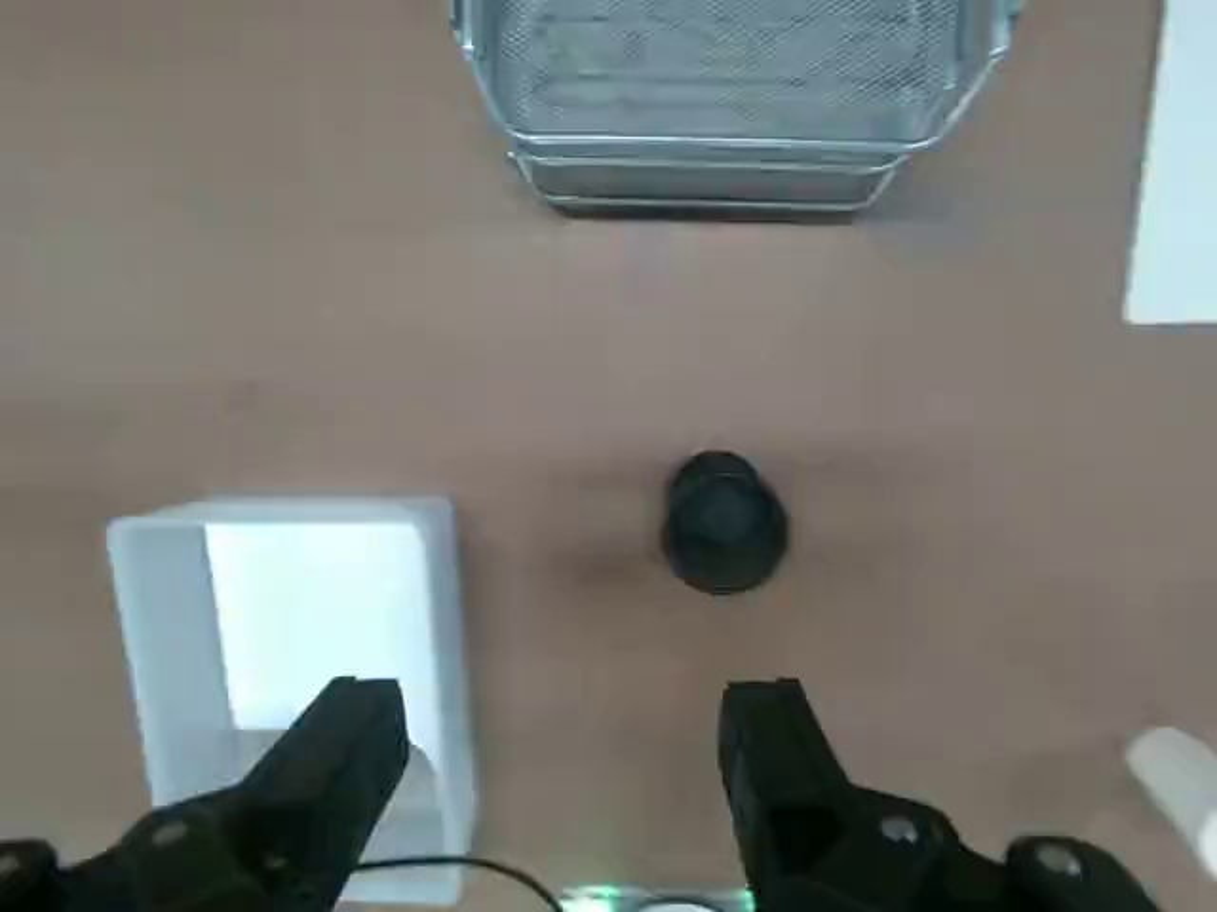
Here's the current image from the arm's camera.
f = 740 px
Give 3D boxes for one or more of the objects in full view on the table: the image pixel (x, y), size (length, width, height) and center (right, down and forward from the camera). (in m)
black cylindrical object: [725, 531]; [0.085, 0.084, 0.105]; [0.083, 0.044, 0.551] m

